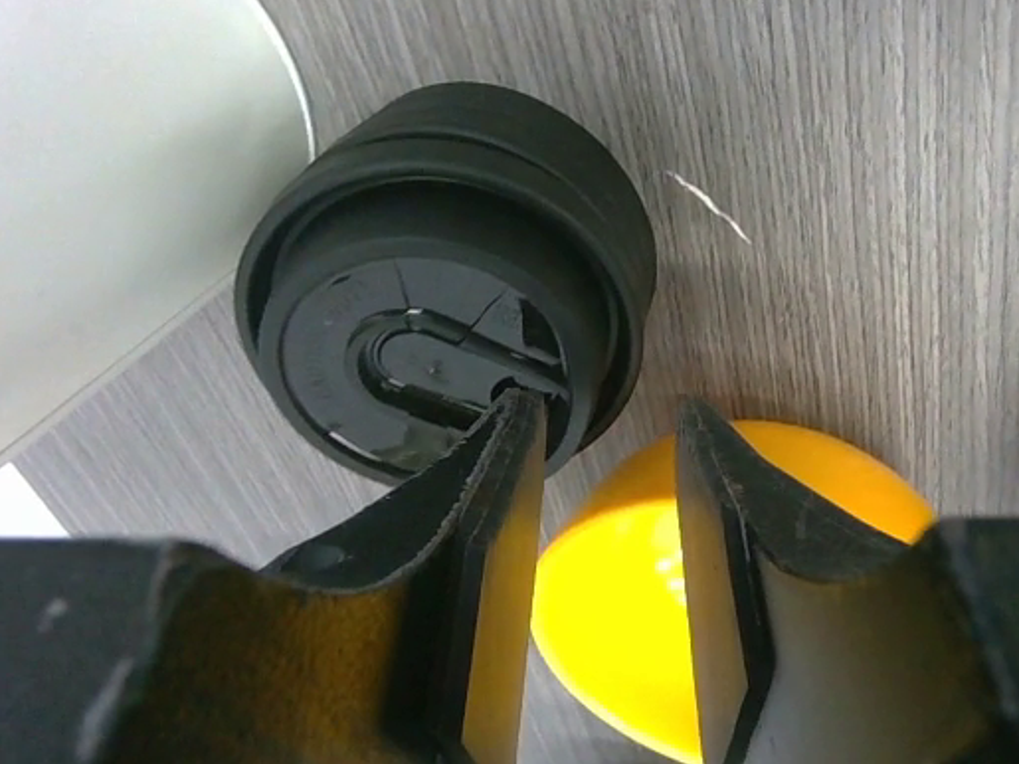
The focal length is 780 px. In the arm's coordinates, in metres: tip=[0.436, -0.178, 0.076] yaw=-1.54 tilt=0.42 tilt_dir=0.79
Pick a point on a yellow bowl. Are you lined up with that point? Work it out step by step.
Yellow bowl: at (837, 474)
Where the gripper would land: (643, 335)
Gap right in the picture ~ 0.046 m
Gap up in the picture ~ -0.030 m
Picture right, in the arm's axes = (cos(yaw), sin(yaw)) = (cos(-1.54), sin(-1.54)) = (0.031, -1.000)
Picture up, in the arm's axes = (-sin(yaw), cos(yaw)) = (1.000, 0.031)
Move = gap right * picture right + gap up * picture up = 0.046 * (0.031, -1.000) + (-0.030) * (1.000, 0.031) = (-0.029, -0.047) m
Target = tip + move = (0.436, -0.178) + (-0.029, -0.047) = (0.407, -0.225) m
Distance to move = sqrt((-0.029)**2 + (-0.047)**2) = 0.055 m
Lined up (within 0.02 m)? 0.055 >= 0.02, so no
